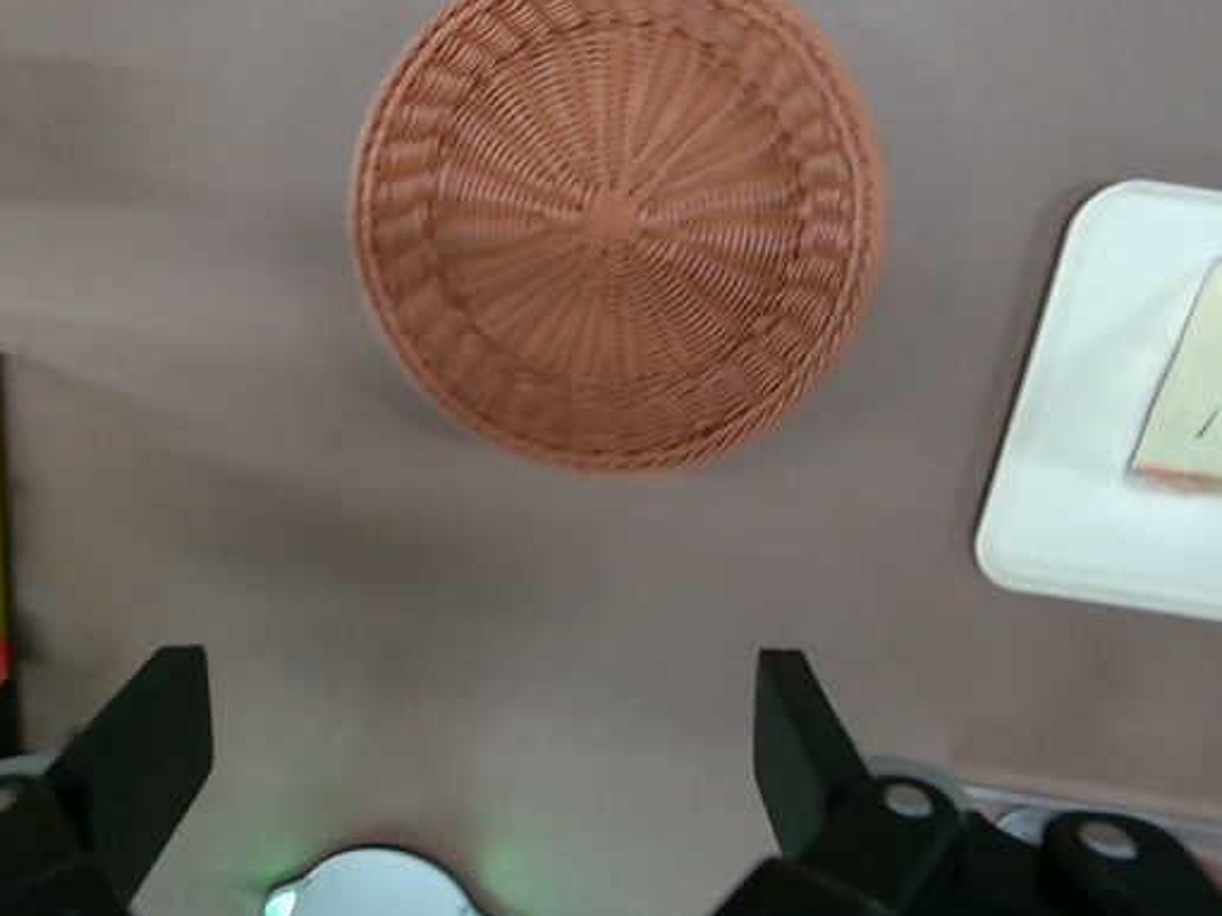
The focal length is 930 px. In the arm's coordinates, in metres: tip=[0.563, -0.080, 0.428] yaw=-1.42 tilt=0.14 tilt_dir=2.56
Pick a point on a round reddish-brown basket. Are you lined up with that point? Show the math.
Round reddish-brown basket: at (618, 185)
Going straight down, the gripper lands at: (598, 269)
Offset right in the picture ≈ 0.012 m
Offset up in the picture ≈ 0.051 m
Picture right, in the arm's axes = (cos(yaw), sin(yaw)) = (cos(-1.42), sin(-1.42)) = (0.150, -0.989)
Picture up, in the arm's axes = (-sin(yaw), cos(yaw)) = (0.989, 0.150)
Move = offset right · picture right + offset up · picture up = 0.012 · (0.150, -0.989) + 0.051 · (0.989, 0.150) = (0.052, -0.004) m
New position = tip + move = (0.563, -0.080) + (0.052, -0.004) = (0.615, -0.084) m
Length of the move = √(0.052² + (-0.004)²) = 0.052 m
Lined up (within 0.02 m)? 0.052 ≥ 0.02, so no
